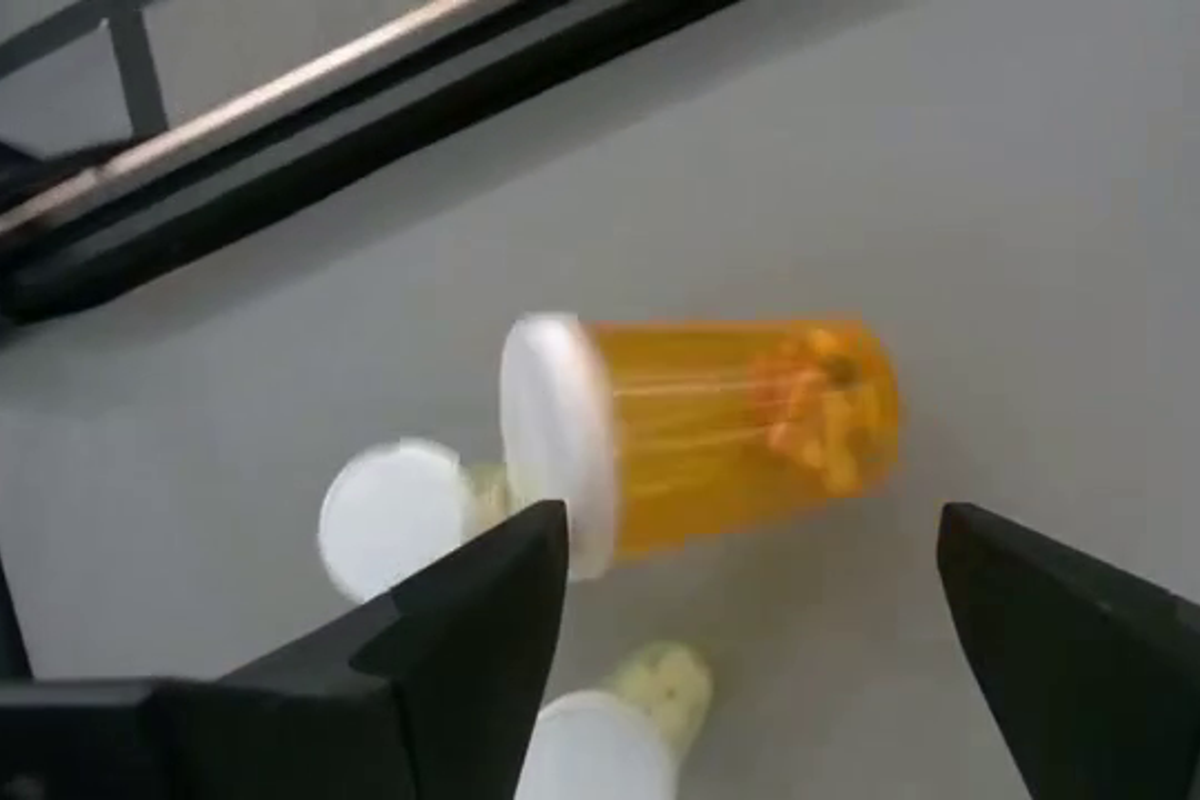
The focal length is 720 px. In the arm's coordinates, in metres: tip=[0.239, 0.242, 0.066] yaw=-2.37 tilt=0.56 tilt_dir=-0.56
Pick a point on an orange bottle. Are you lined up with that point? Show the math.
Orange bottle: at (707, 434)
Going straight down, the gripper lands at: (772, 536)
Gap right in the image: about -0.009 m
Gap up in the image: about 0.017 m
Image right, in the arm's axes = (cos(yaw), sin(yaw)) = (cos(-2.37), sin(-2.37)) = (-0.717, -0.697)
Image up, in the arm's axes = (-sin(yaw), cos(yaw)) = (0.697, -0.717)
Move = gap right * image right + gap up * image up = -0.009 * (-0.717, -0.697) + 0.017 * (0.697, -0.717) = (0.018, -0.006) m
Goal = tip + move = (0.239, 0.242) + (0.018, -0.006) = (0.257, 0.236) m
Length of the move = sqrt(0.018^2 + (-0.006)^2) = 0.019 m
Lined up (within 0.02 m)? 0.019 < 0.02, so yes
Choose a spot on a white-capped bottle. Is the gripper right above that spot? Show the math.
White-capped bottle: at (394, 516)
Going straight down, the gripper lands at: (772, 536)
Gap right in the image: about -0.057 m
Gap up in the image: about 0.003 m
Image right, in the arm's axes = (cos(yaw), sin(yaw)) = (cos(-2.37), sin(-2.37)) = (-0.717, -0.697)
Image up, in the arm's axes = (-sin(yaw), cos(yaw)) = (0.697, -0.717)
Move = gap right * image right + gap up * image up = -0.057 * (-0.717, -0.697) + 0.003 * (0.697, -0.717) = (0.043, 0.038) m
Goal = tip + move = (0.239, 0.242) + (0.043, 0.038) = (0.282, 0.280) m
Length of the move = sqrt(0.043^2 + 0.038^2) = 0.057 m
Lined up (within 0.02 m)? 0.057 >= 0.02, so no
